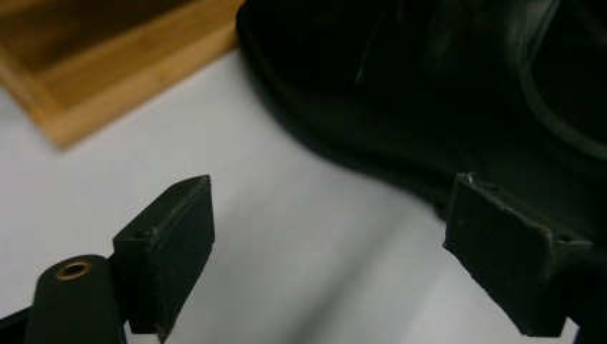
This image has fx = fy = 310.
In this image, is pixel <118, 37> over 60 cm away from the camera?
No.
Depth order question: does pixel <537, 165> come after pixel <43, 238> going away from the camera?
Yes.
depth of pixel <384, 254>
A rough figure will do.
Approximately 18 cm.
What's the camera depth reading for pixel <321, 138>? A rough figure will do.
Approximately 22 cm.
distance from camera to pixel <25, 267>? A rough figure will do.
Approximately 17 cm.
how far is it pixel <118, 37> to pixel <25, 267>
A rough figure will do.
Approximately 18 cm.
